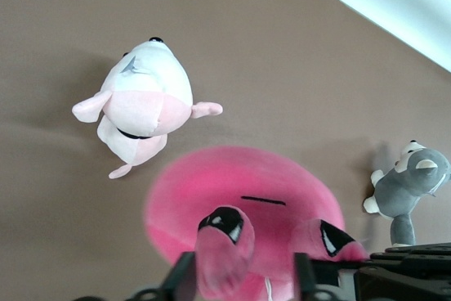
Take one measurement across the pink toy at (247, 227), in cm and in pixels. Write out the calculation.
Actual span ~ 14.7 cm
Endpoints: (202, 149), (289, 299)
Apparent span = sqrt((289 - 202)**2 + (299 - 149)**2) = 173 px
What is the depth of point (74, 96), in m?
0.436
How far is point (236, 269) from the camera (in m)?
0.175
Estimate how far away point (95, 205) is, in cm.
45.7
